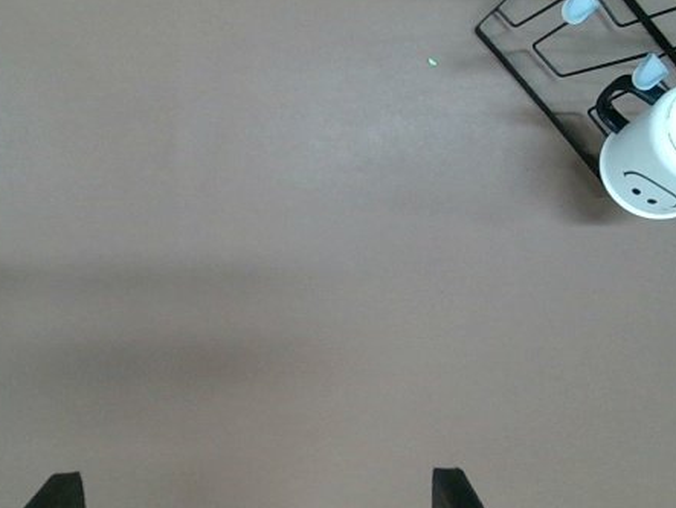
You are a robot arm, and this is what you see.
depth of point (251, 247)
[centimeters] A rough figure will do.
61 centimeters.
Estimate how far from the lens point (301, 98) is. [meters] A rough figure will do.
0.60 meters.
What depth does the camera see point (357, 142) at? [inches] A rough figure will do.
24 inches.
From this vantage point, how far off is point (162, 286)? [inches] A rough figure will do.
24 inches.
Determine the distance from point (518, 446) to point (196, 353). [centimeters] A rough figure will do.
37 centimeters.
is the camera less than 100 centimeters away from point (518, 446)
Yes.
